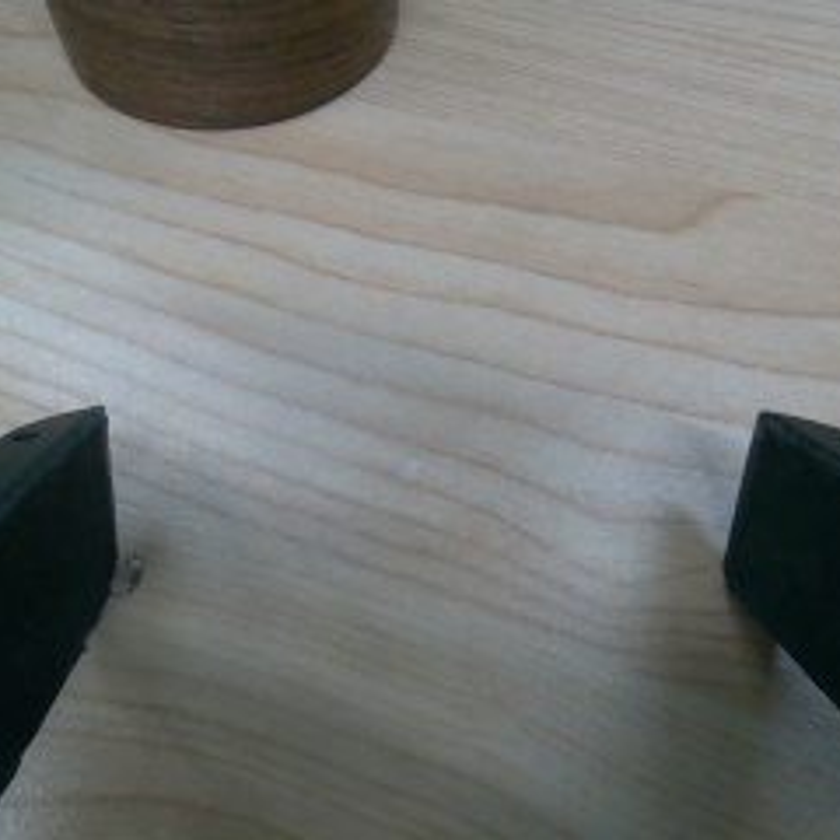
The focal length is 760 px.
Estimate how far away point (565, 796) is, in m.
0.089
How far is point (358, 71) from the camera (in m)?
0.142
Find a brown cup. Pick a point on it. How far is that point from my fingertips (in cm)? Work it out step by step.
Where the fingertips would meet: pixel (405, 463), depth: about 11.2 cm
Brown cup: pixel (194, 61), depth: about 12.6 cm
Ahead = object depth - fingertip depth = 12.6 - 11.2 = 1.4 cm
Right of the fingertips: about -3.4 cm
Down from the fingertips: about -6.6 cm
Total distance = sqrt(ahead^2 + right^2 + down^2) = sqrt(1.4^2 + (-3.4)^2 + (-6.6)^2) = 7.6 cm
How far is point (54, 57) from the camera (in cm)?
14.9
